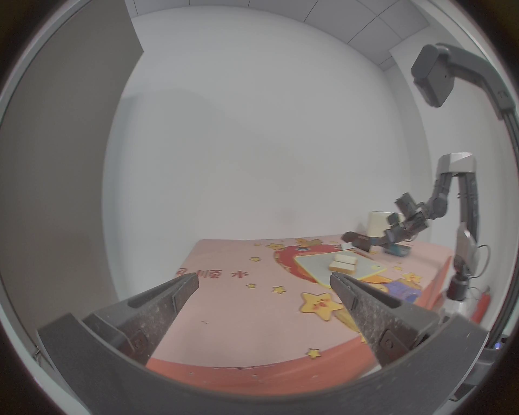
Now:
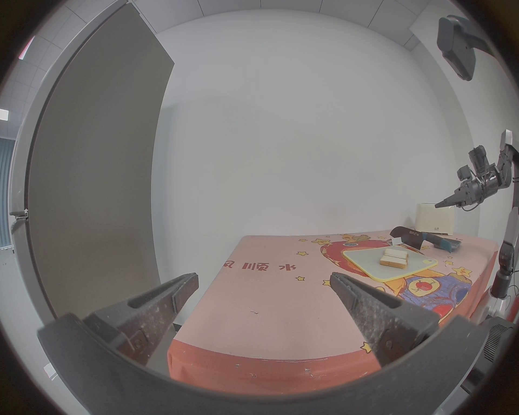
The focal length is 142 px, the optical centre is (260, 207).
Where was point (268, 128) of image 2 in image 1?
[229, 131]
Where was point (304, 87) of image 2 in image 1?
[271, 94]
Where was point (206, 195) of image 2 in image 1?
[160, 197]
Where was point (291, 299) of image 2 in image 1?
[242, 307]
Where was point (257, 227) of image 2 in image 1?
[212, 231]
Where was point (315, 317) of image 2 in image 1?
[264, 324]
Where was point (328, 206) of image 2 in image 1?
[283, 211]
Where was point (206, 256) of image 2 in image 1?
[161, 261]
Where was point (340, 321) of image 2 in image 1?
[288, 327]
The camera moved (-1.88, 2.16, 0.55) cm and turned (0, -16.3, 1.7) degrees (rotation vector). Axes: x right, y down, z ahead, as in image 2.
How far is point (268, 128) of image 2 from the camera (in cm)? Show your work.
Same point in image 1: (229, 131)
Lens distortion: too large to triangulate
Depth ≈ 65.8 cm
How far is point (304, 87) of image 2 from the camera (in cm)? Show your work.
Same point in image 1: (271, 94)
Lens distortion: too large to triangulate
Depth ≈ 64.4 cm
